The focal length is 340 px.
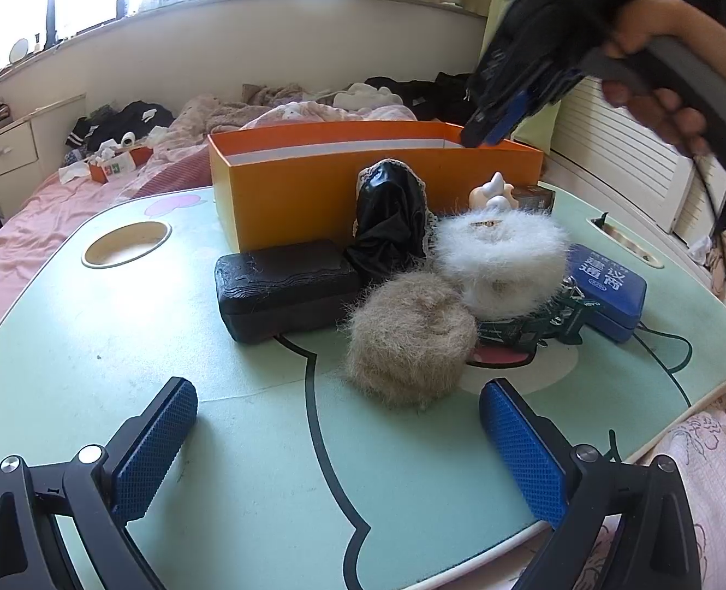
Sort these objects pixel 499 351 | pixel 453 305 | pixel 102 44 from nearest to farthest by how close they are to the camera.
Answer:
pixel 453 305 → pixel 499 351 → pixel 102 44

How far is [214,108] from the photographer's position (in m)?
0.97

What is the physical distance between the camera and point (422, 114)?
1.13 metres

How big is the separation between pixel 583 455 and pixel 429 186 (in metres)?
0.15

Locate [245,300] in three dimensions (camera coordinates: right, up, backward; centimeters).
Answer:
(-4.5, -0.2, -12.3)

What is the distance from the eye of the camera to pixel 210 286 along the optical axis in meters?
0.17

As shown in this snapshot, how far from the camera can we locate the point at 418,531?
0.256ft

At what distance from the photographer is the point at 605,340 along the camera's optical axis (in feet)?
0.48

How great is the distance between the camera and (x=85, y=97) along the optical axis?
0.89 meters

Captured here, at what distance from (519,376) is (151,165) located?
3.309 feet

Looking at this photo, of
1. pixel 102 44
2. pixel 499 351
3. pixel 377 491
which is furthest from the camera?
pixel 102 44

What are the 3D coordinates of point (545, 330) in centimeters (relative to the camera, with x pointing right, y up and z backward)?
(7.8, -1.5, -12.8)

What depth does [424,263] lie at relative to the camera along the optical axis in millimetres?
147

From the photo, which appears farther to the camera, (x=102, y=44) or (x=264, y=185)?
(x=102, y=44)

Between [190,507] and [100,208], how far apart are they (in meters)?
0.85

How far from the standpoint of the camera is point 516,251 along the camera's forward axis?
10.7 centimetres

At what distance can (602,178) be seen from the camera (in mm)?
778

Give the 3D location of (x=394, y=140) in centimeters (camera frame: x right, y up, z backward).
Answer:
(3.1, 14.2, -28.8)

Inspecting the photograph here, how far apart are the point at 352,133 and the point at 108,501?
0.957ft

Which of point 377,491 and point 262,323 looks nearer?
point 377,491

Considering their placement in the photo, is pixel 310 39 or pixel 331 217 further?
pixel 310 39

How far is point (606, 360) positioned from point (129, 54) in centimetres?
163.7

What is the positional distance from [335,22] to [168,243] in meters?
1.29
